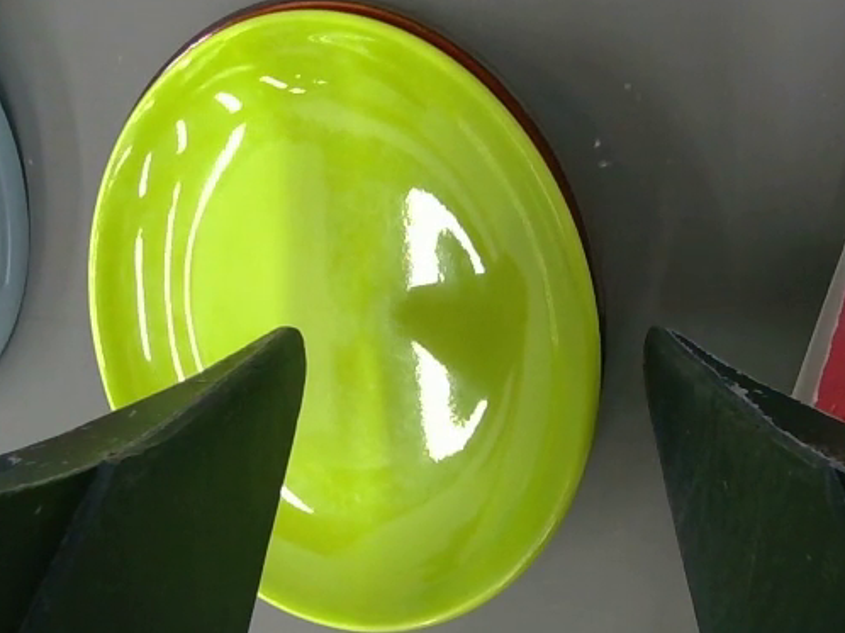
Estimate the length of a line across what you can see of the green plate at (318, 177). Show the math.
Real size ≈ 14.6 cm
Edge pixels: (167, 68), (542, 544)
Size in the image = √((542 - 167)² + (544 - 68)²) = 606 px
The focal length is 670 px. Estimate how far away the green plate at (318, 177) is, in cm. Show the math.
Distance from the camera = focal length × real size / size in the image = 670 × 14.6 / 606 = 16.1 cm
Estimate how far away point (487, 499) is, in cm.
15.5
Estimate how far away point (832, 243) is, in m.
0.141
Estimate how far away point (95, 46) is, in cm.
21.8
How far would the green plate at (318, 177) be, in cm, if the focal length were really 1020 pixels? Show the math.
Distance from the camera = focal length × real size / size in the image = 1020 × 14.6 / 606 = 24.6 cm
